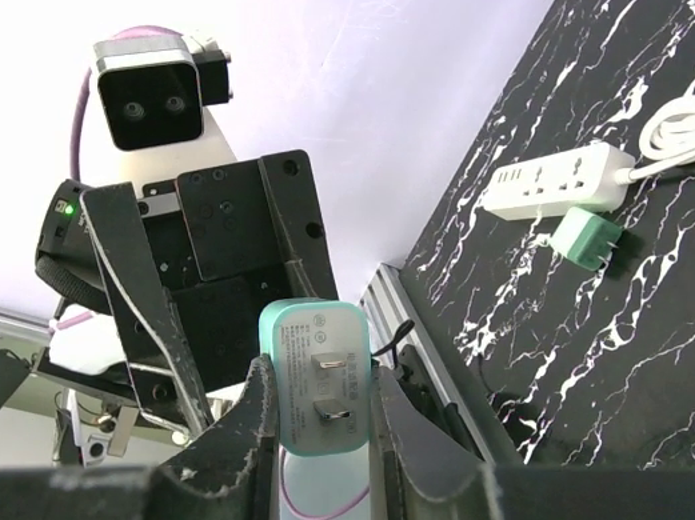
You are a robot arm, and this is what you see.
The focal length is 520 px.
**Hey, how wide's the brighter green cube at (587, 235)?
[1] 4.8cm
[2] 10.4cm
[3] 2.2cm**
[1]

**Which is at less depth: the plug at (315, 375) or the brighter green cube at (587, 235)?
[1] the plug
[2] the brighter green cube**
[1]

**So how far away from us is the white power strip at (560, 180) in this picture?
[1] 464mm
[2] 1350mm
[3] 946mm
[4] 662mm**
[1]

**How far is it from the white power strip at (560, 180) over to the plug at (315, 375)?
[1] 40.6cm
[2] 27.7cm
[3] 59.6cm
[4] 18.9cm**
[1]

